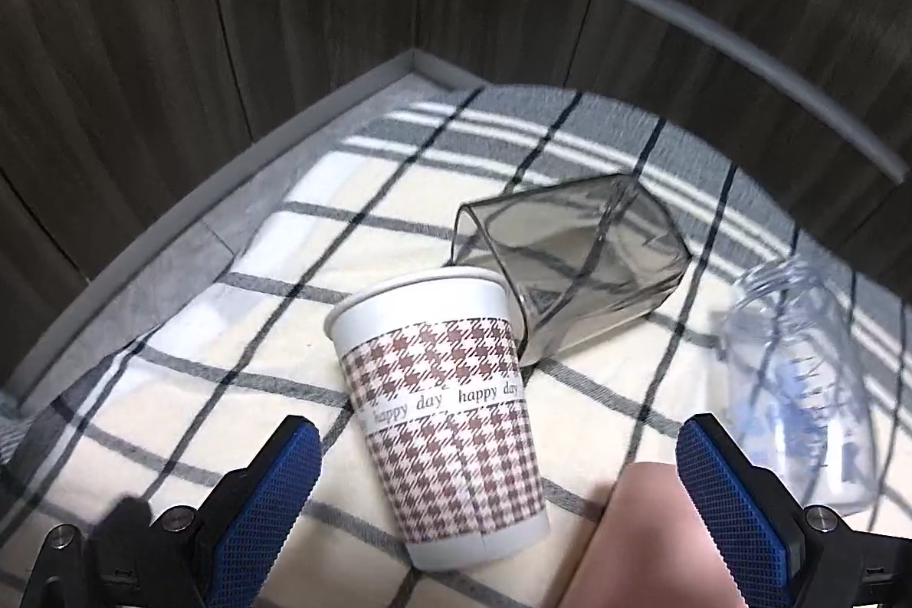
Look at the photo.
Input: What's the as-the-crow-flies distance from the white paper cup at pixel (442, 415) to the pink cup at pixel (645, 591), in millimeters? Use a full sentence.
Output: A string stretched from the white paper cup at pixel (442, 415) to the pink cup at pixel (645, 591) would measure 86 millimeters.
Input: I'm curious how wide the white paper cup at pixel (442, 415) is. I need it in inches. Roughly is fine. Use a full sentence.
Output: The width across the white paper cup at pixel (442, 415) works out to 2 inches.
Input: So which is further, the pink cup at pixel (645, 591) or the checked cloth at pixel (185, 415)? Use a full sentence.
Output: Of the pink cup at pixel (645, 591) and the checked cloth at pixel (185, 415), the more distant from the viewpoint is the checked cloth.
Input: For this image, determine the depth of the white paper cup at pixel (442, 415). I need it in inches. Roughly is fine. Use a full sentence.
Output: In this image, the depth of the white paper cup at pixel (442, 415) is roughly 6 inches.
